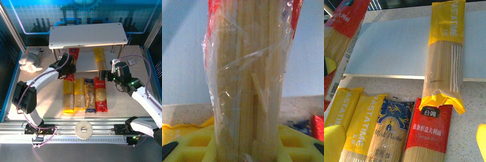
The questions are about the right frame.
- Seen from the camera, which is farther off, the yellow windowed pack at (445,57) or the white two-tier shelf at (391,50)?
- The white two-tier shelf is more distant.
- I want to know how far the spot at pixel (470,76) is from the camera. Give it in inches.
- It's 10.4 in away.
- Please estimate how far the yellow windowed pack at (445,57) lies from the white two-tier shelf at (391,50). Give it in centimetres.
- Somewhere around 15.5 cm.
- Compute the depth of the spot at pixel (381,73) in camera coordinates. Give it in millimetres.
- I'd estimate 335 mm.
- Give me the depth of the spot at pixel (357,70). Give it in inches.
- 14.3 in, roughly.
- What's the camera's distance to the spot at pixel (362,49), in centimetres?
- It's 39.6 cm away.
